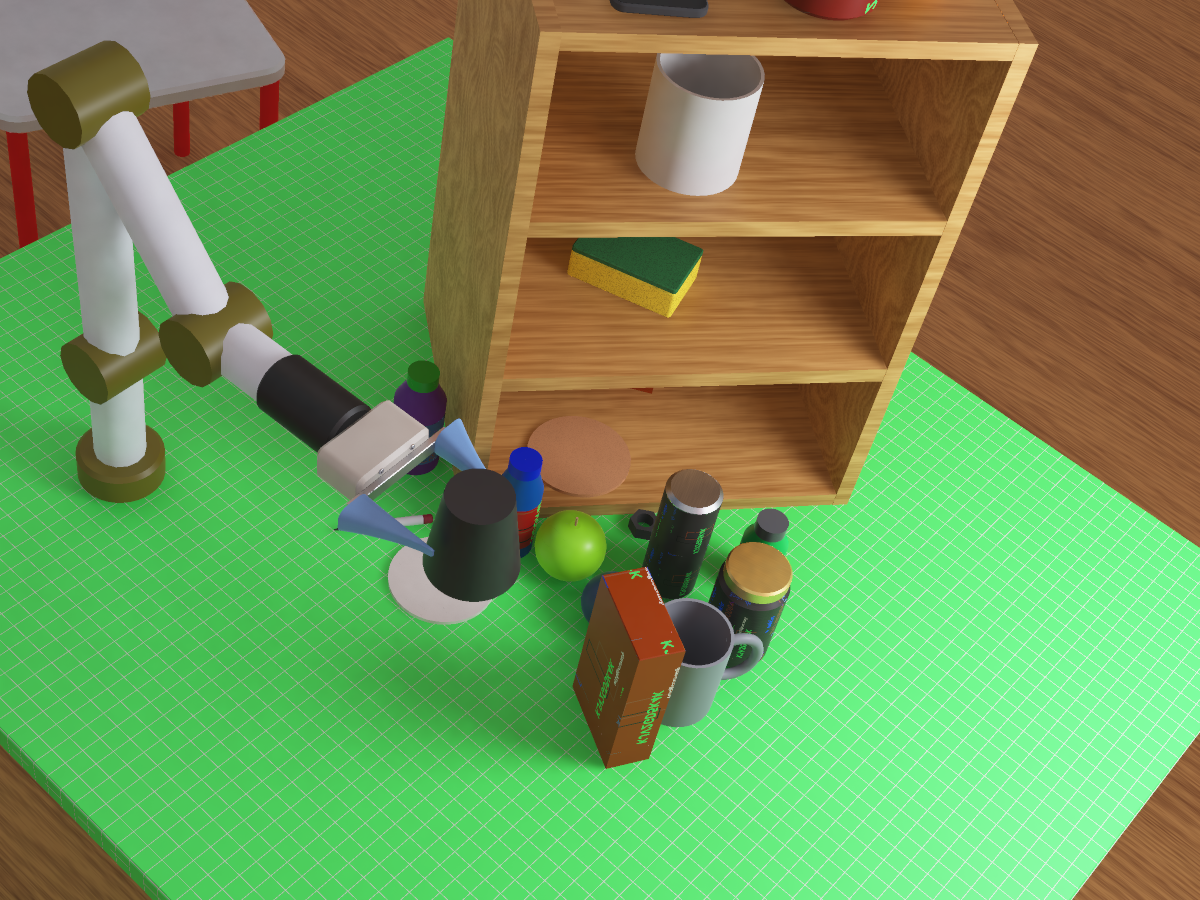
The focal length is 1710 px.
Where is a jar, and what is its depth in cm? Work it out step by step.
Pixel: (752, 593)
Edges: (734, 633), (769, 545)
Span in pixels = sqrt((769 - 734)**2 + (633 - 545)**2) = 95 px
True span ~ 8.3 cm
Depth = focal length * true span / span in pixels = 1710 * 8.3 / 95 = 149.4 cm
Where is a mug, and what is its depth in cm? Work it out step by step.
Pixel: (696, 125)
Edges: (645, 108), (749, 131)
Span in pixels = sqrt((749 - 645)**2 + (131 - 108)**2) = 107 px
True span ~ 8.6 cm
Depth = focal length * true span / span in pixels = 1710 * 8.6 / 107 = 137.4 cm
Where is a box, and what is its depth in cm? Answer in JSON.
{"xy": [627, 666], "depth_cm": 138.1}
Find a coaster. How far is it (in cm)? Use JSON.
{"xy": [581, 456], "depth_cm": 168.5}
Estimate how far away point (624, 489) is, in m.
1.670
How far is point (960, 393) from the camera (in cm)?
186.4
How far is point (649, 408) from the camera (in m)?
1.750
